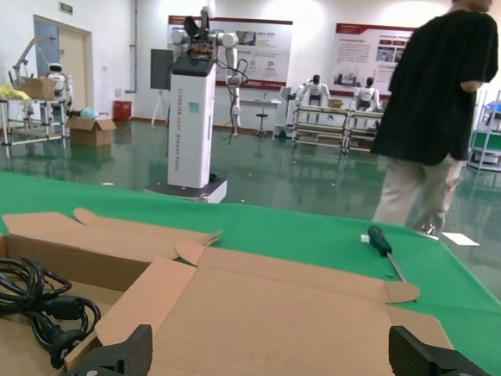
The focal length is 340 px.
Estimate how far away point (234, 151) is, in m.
5.369
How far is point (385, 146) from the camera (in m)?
1.649
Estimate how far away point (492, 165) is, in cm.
539.1
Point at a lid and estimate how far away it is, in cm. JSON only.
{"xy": [286, 321], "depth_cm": 38.5}
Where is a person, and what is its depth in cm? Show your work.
Position in the image: (433, 114)
Edges: (389, 86), (473, 115)
Size in the image = sqrt((473 - 389)^2 + (115 - 86)^2) = 89 px
Physical size: about 39.3 cm
Depth = focal length * physical size / size in the image = 340 * 39.3 / 89 = 150.1 cm
